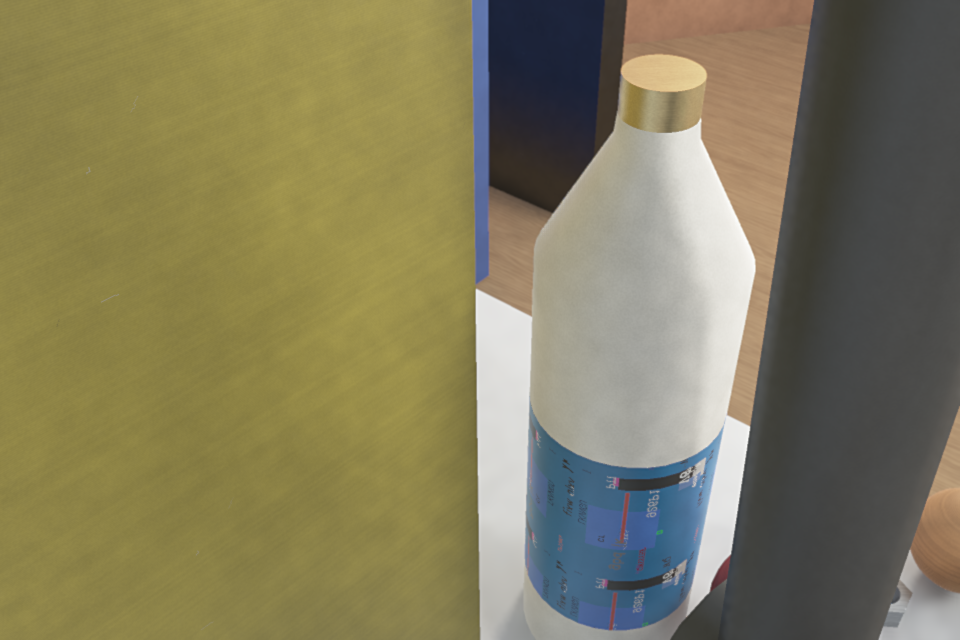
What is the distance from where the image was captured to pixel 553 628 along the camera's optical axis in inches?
20.31

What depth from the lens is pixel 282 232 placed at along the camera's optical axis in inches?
11.79

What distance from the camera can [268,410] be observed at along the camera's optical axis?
32.9cm

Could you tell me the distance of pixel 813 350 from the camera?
0.254 meters

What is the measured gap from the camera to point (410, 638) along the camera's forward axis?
469 mm

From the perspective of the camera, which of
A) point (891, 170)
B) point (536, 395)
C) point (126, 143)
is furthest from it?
point (536, 395)

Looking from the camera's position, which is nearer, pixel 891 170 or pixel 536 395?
pixel 891 170

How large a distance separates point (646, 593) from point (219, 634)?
0.683 feet

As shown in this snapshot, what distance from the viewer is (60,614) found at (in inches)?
11.92

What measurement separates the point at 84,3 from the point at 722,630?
29.6cm

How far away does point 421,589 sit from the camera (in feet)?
1.496

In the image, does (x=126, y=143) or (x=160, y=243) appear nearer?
(x=126, y=143)

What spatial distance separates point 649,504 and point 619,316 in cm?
10.4

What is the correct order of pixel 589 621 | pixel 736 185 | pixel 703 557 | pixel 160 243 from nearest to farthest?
pixel 160 243 < pixel 589 621 < pixel 703 557 < pixel 736 185

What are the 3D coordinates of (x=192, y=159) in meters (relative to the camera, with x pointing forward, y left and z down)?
(0.265, 0.075, -0.042)

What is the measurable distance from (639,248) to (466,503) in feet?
0.486

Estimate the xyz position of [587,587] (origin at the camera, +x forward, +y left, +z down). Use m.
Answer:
(0.480, -0.051, 0.126)

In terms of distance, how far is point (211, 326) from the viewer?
0.296 meters

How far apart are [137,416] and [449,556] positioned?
8.13 inches

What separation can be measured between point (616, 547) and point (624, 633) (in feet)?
0.217

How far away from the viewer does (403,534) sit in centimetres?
42.4

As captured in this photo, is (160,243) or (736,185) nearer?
(160,243)

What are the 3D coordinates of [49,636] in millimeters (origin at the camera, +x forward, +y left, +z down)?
(303, 128, 94)
